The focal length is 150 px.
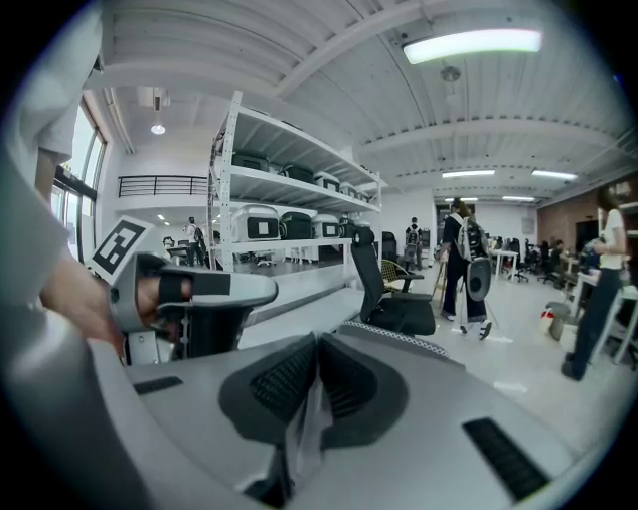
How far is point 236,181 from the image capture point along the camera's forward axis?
2.729 ft

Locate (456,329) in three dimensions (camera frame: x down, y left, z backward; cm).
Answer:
(86.6, -160.2, -129.9)

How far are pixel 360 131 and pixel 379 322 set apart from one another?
2951 millimetres

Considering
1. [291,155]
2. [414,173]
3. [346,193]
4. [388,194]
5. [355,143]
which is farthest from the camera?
[388,194]

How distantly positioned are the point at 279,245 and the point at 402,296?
829mm

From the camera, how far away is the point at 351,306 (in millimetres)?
1851

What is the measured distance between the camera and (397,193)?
4.818 meters

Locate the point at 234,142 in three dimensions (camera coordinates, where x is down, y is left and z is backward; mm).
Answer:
(-908, 676, -976)

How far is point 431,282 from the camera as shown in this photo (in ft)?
9.724

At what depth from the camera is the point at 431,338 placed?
50.43 inches

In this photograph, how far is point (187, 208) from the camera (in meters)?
4.889

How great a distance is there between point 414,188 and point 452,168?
1563mm

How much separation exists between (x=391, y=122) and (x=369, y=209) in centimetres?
163.6

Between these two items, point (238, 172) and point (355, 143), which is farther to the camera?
point (355, 143)

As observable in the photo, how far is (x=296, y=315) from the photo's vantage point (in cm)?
165.9

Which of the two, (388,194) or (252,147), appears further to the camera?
(388,194)

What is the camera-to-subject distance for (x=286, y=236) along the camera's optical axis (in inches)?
46.96

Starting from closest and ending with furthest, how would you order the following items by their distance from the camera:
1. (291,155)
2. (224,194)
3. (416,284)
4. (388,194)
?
(224,194), (291,155), (416,284), (388,194)

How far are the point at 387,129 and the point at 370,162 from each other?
3.856ft

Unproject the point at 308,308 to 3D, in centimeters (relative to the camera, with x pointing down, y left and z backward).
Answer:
(66.5, 13.2, -183.0)

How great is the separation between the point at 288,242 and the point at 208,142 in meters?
5.091

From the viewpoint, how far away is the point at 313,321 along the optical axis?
5.009 feet

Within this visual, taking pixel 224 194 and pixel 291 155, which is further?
pixel 291 155
